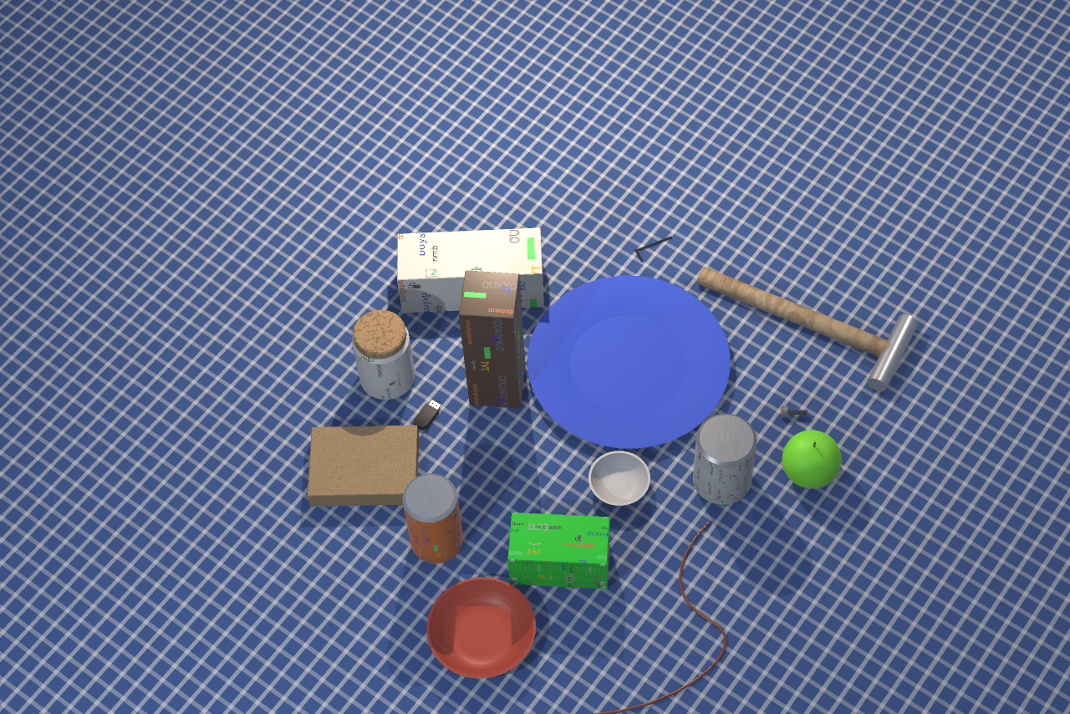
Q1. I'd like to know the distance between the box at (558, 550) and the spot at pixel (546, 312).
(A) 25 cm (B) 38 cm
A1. B

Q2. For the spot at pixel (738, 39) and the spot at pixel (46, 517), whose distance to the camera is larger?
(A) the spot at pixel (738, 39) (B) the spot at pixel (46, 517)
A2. A

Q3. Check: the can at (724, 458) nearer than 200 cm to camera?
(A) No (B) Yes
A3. A

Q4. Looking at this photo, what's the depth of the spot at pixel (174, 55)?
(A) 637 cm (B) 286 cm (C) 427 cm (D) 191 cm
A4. B

